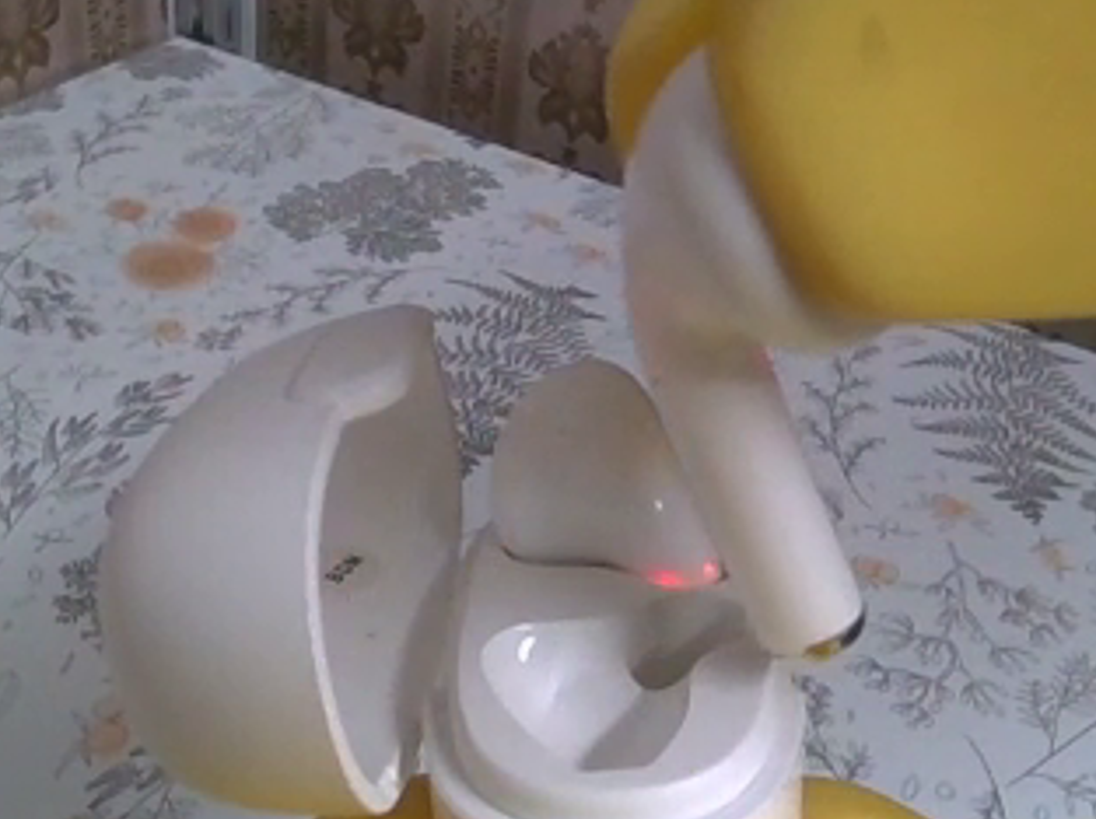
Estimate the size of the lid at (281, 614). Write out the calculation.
Actual size ≈ 2.7 cm
Edge pixels: (281, 341), (281, 810)
Apparent size = 810 - 341 = 469 px
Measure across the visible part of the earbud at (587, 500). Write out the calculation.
Actual size ≈ 1.4 cm
Edge pixels: (539, 382), (616, 570)
Apparent size = sqrt((616 - 539)^2 + (570 - 382)^2) = 203 px
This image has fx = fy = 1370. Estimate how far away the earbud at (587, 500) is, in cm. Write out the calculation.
Distance = focal length * actual size / apparent size = 1370 * 1.4 / 203 = 9.4 cm
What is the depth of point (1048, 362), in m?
0.653
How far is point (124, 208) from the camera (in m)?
0.652
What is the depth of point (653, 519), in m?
0.086
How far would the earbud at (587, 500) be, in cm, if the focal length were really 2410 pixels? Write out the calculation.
Distance = focal length * actual size / apparent size = 2410 * 1.4 / 203 = 16.6 cm
